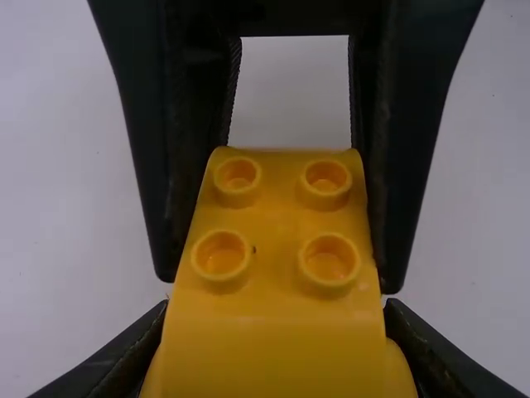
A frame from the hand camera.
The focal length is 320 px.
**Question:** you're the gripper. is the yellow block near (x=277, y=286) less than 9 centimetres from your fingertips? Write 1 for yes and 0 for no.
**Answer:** 1

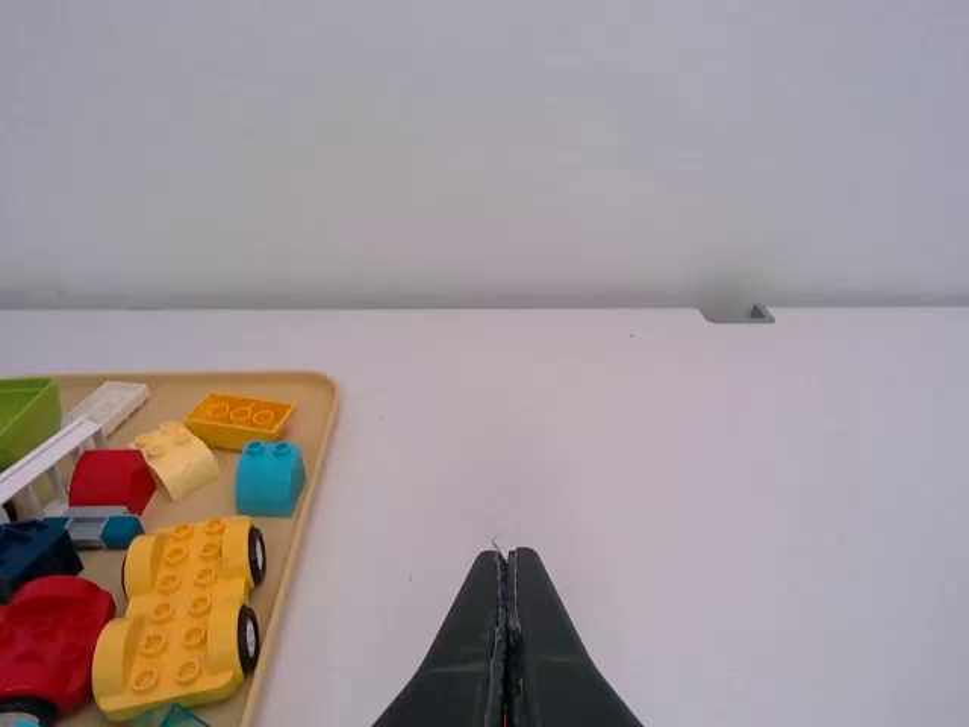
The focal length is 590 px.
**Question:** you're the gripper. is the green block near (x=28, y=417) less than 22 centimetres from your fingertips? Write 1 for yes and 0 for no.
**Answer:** 0

